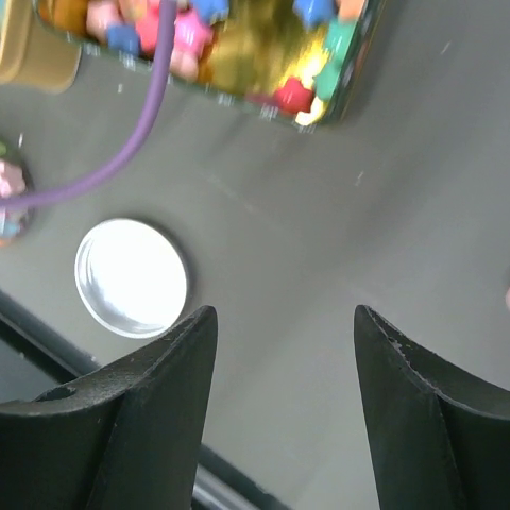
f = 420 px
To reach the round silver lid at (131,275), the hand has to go left.
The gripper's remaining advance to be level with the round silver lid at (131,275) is 4 inches.
